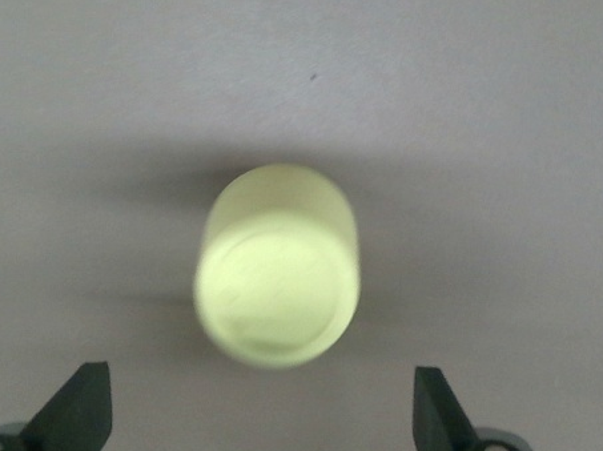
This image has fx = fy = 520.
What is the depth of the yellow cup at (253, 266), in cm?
18.4
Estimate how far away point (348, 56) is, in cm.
25.1
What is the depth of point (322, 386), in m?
0.272
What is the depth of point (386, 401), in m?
0.274
